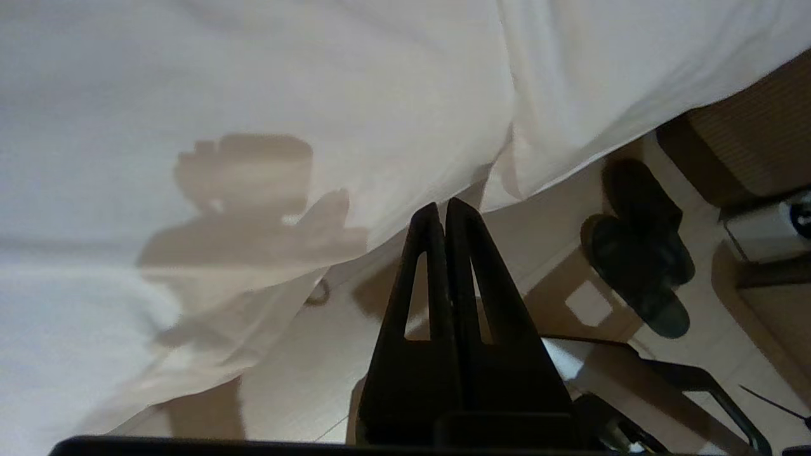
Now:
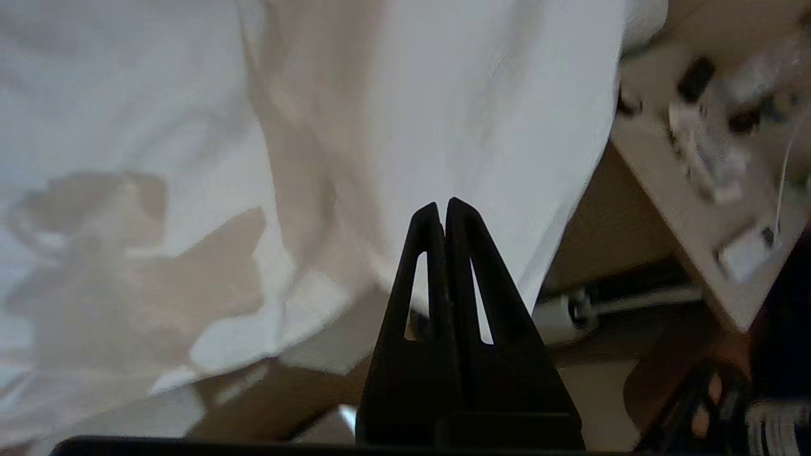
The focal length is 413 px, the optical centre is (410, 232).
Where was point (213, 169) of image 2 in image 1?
[413, 89]
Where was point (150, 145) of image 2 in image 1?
[354, 69]
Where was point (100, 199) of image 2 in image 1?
[318, 136]
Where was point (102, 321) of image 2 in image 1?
[327, 261]
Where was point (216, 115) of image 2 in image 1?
[411, 23]
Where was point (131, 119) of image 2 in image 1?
[333, 42]
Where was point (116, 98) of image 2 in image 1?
[317, 21]
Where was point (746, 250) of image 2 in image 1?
out of view
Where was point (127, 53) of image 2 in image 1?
out of view
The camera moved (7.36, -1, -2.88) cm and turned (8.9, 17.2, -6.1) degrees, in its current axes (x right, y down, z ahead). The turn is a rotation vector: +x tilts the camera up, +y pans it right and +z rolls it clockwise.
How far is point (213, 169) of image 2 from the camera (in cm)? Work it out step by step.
Same point in image 1: (413, 89)
Lens distortion: small
Without the rotation = (413, 89) rotated by (-8.9, -17.2, 6.1) degrees = (300, 148)
Parallax in x = 300 - 213 = 87 px
Pixels from centre = 300 - 410 = -110 px
Depth = (focal length * move right - pixels from centre * move ahead) / parallax = (413 * 7.36 - (-110) * (-2.88)) / 87 = (3039.68 - 316.8) / 87 = 2722.88 / 87 = 31.3 cm
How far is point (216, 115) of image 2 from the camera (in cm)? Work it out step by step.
Same point in image 1: (411, 23)
Lens distortion: small
Without the rotation = (411, 23) rotated by (-8.9, -17.2, 6.1) degrees = (306, 87)
Parallax in x = 306 - 216 = 90 px
Pixels from centre = 306 - 410 = -104 px
Depth = (focal length * move right - pixels from centre * move ahead) / parallax = (413 * 7.36 - (-104) * (-2.88)) / 90 = (3039.68 - 299.52) / 90 = 2740.16 / 90 = 30.4 cm
